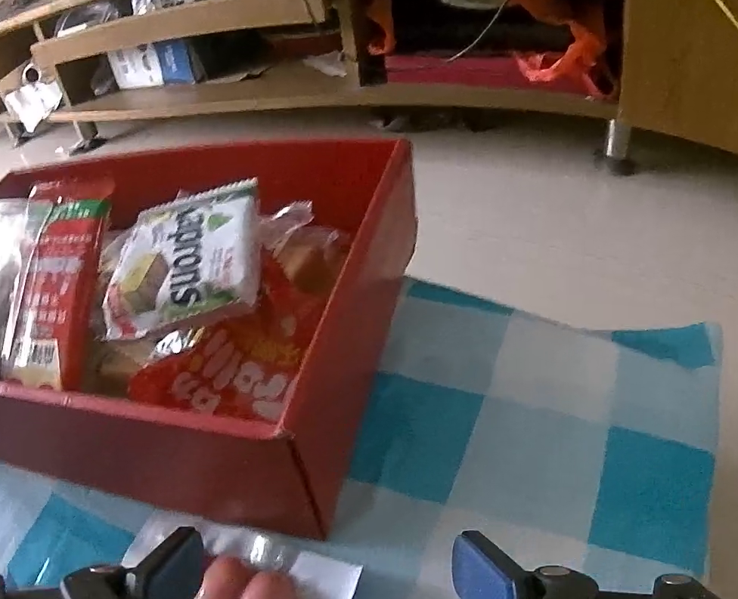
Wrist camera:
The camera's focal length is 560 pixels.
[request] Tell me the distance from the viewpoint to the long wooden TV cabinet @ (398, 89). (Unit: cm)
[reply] 84.9 cm
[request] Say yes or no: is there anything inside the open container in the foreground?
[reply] Yes, there are several wrapped packets inside it.
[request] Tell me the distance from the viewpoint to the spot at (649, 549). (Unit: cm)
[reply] 17.7 cm
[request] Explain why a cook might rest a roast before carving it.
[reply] Resting lets the juices settle back into the meat, so less runs out when it is sliced.
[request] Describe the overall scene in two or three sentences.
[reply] An open box holding several packaged items sits on a checked cloth spread over a pale floor. Behind it is a low wooden unit with cluttered shelves and metal legs. Parts of a gripper show along the bottom edge of the view.
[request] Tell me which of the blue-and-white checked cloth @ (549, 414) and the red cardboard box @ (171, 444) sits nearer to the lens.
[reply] the red cardboard box
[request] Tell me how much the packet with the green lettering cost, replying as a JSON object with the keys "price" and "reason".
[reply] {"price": null, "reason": "The photo doesn't show what the packet cost."}
